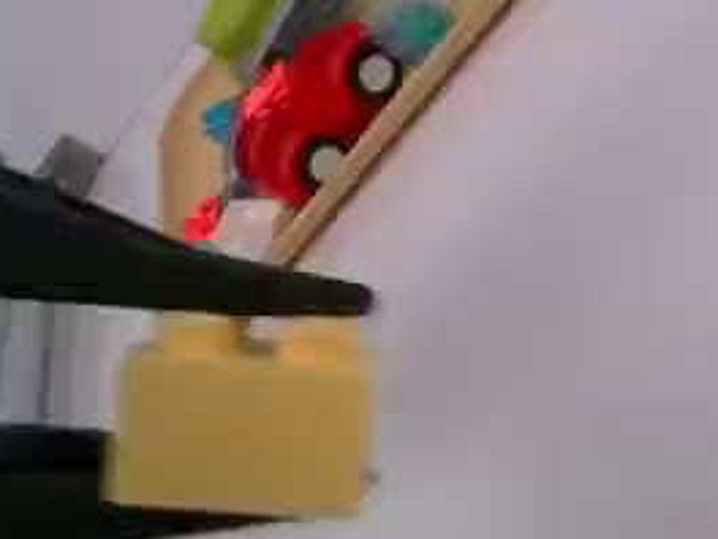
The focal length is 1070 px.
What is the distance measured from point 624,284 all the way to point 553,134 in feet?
0.276

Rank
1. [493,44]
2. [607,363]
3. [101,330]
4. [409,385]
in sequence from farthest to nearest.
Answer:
[101,330]
[493,44]
[409,385]
[607,363]

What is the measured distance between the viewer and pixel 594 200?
1.164ft

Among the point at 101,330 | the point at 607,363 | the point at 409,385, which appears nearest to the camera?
the point at 607,363

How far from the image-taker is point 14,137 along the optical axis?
0.865m

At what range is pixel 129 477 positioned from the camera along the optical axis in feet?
0.449

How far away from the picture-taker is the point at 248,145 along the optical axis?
54.2cm

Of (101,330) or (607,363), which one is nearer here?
(607,363)

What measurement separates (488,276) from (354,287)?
0.756ft

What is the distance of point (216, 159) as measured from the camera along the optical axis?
2.173 ft

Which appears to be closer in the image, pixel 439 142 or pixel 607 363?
pixel 607 363

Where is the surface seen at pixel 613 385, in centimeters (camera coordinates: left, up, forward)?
(-7.5, -3.4, 31.3)

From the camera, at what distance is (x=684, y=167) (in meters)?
0.327

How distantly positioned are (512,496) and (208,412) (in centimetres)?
20.6

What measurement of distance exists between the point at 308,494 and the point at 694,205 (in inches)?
8.38

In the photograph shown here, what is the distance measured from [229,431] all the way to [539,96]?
29.5cm

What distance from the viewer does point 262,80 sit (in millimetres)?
554

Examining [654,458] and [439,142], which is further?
[439,142]

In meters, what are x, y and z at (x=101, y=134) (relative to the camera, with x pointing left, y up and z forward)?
(0.208, 0.110, 0.873)

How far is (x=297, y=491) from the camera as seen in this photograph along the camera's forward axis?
0.139 metres

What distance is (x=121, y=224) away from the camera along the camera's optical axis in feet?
0.504

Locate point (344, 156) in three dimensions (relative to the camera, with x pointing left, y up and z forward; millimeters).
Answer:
(6, 52, 492)

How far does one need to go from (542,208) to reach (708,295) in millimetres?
90
